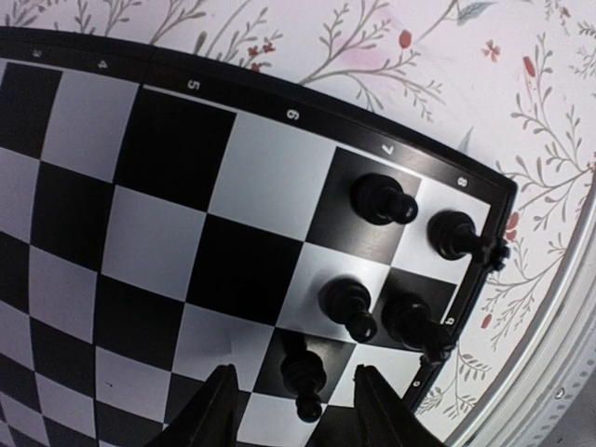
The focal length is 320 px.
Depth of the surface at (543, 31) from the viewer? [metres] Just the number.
0.109
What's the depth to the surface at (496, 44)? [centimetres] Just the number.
10.9
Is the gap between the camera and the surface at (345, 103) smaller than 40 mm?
no
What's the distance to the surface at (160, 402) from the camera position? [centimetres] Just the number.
10.6
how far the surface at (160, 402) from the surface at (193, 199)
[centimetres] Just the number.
8.5
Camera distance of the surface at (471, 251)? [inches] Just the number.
3.4
